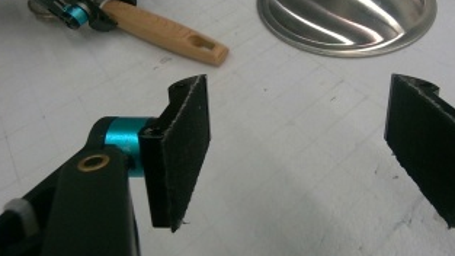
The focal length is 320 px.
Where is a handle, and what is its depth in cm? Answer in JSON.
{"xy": [164, 32], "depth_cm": 23.4}
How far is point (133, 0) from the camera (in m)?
0.267
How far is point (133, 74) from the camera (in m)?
0.232
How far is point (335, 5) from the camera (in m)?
0.249
